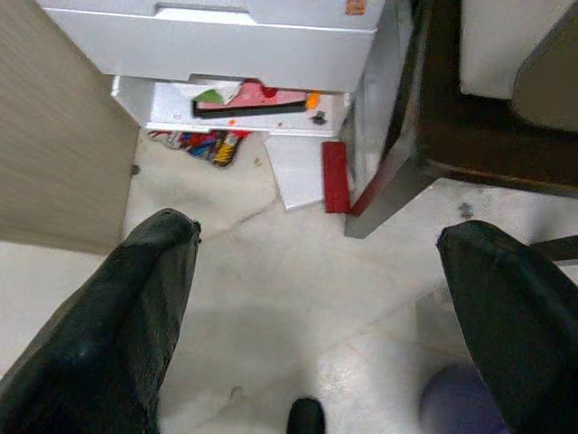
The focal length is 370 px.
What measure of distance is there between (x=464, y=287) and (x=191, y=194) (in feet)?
2.235

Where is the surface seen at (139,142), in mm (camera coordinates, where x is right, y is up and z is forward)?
(-304, 145, 744)

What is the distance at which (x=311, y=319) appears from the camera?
67.8 cm

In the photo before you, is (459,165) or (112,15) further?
(112,15)

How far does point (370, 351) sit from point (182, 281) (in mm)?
642

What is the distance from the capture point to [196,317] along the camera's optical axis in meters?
0.687

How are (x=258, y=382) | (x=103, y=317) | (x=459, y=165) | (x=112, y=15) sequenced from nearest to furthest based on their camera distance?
(x=103, y=317) < (x=459, y=165) < (x=112, y=15) < (x=258, y=382)

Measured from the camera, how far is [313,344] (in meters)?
0.670

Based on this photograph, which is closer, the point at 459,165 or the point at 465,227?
the point at 465,227

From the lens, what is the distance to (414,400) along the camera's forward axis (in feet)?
2.132

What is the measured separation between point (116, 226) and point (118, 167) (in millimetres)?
114

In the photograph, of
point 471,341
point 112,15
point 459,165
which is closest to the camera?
point 471,341

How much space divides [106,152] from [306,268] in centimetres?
41.9

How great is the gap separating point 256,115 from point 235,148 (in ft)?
0.275

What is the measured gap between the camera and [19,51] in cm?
44.3

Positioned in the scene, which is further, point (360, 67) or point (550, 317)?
point (360, 67)

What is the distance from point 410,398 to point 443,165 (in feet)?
1.773

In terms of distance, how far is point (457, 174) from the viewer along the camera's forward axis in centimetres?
26.0

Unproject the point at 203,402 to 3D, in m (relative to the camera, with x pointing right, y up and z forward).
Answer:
(-0.155, -0.336, 0.658)

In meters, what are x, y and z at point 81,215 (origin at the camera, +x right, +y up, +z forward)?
(-0.342, -0.002, 0.604)

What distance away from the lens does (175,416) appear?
0.654 metres

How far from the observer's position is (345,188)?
68.8 cm

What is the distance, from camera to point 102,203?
0.665 metres
